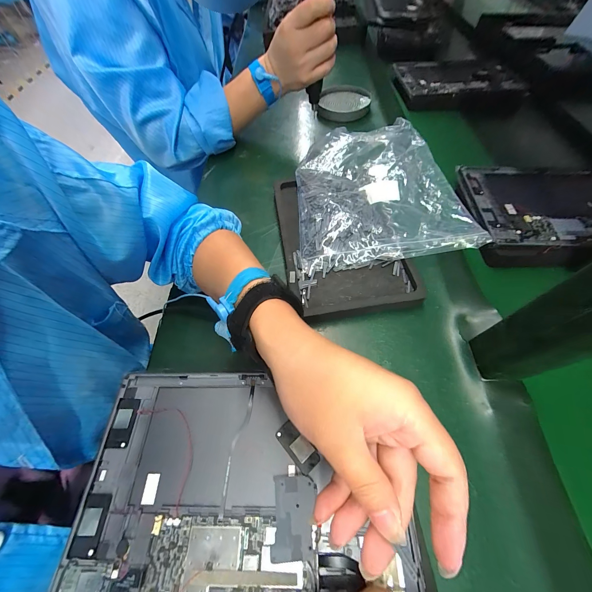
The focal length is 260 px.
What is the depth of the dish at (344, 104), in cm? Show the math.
Edges: (317, 105), (370, 105)
True size ≈ 11.6 cm
Size in pixels = 370 - 317 = 53 px
Depth = focal length × true size / size in pixels = 260 × 11.6 / 53 = 56.9 cm
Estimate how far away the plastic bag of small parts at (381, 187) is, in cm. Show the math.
Edges: (301, 267), (490, 236)
True size ≈ 28.5 cm
Size in pixels = √((490 - 301)² + (267 - 236)²) = 192 px
Depth = focal length × true size / size in pixels = 260 × 28.5 / 192 = 38.6 cm
